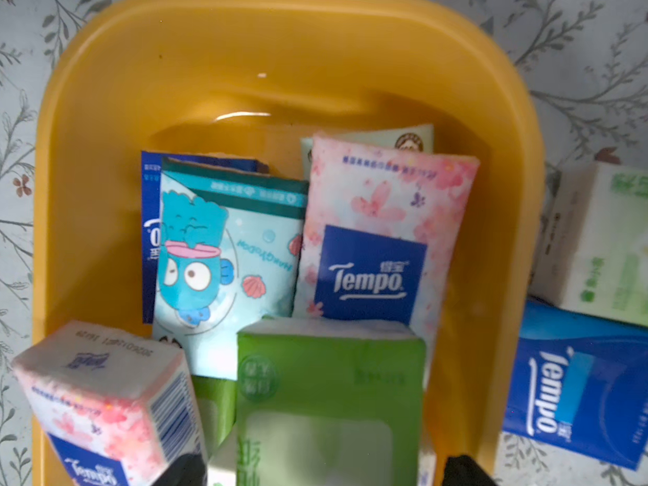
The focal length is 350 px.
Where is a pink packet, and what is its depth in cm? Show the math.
Location: (386, 197)
Opposite edges: (306, 220), (451, 256)
Span in pixels = √((451 − 306)² + (256 − 220)²) = 149 px
True span ≈ 4.7 cm
Depth = focal length × true span ÷ span in pixels = 350 × 4.7 ÷ 149 = 11.0 cm
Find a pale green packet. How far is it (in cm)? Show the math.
Location: (330, 378)
Opposite edges: (238, 454), (417, 458)
Span in pixels = √((417 − 238)² + (458 − 454)²) = 179 px
True span ≈ 4.8 cm
Depth = focal length × true span ÷ span in pixels = 350 × 4.8 ÷ 179 = 9.4 cm
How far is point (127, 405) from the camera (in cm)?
10.5
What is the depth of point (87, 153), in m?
0.130
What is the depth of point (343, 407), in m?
0.092
